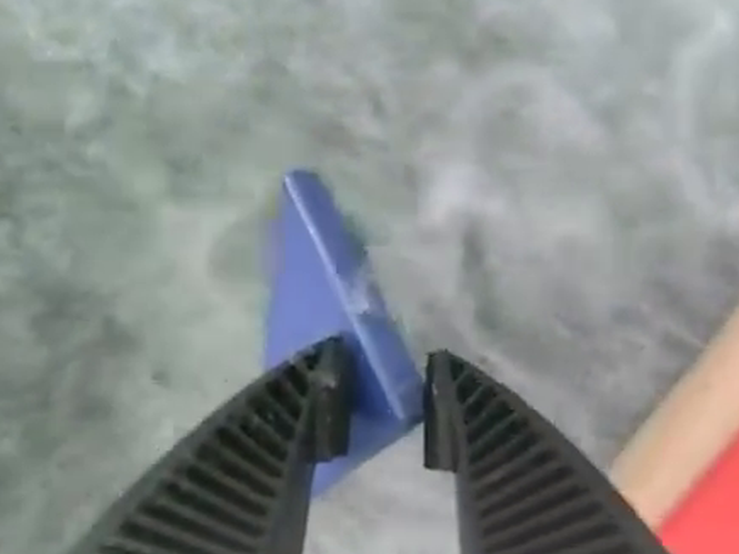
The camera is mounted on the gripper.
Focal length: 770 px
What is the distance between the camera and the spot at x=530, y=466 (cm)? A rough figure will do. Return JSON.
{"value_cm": 10}
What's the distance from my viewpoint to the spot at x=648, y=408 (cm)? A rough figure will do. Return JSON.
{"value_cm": 14}
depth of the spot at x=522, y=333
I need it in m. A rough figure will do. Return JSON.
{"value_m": 0.14}
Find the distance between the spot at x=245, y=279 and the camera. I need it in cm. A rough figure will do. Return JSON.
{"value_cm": 14}
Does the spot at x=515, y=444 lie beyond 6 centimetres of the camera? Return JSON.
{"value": true}
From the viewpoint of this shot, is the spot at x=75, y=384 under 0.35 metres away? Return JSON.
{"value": true}
